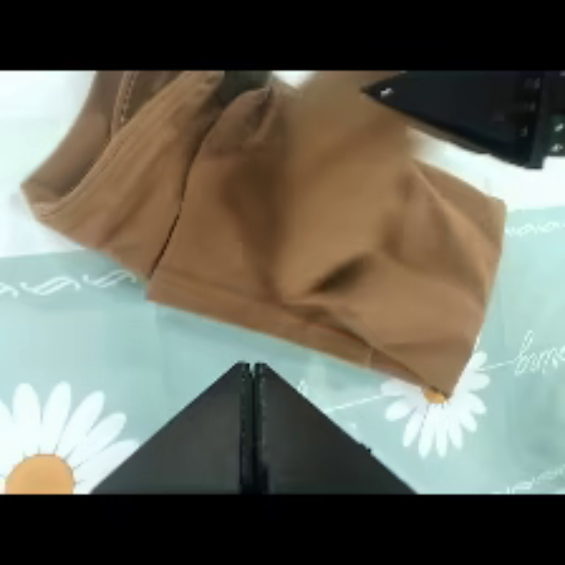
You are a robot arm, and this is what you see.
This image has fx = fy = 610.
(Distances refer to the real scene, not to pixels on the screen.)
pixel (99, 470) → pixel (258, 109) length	25 cm
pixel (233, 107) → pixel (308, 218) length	9 cm
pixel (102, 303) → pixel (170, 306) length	4 cm
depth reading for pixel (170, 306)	39 cm
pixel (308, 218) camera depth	41 cm
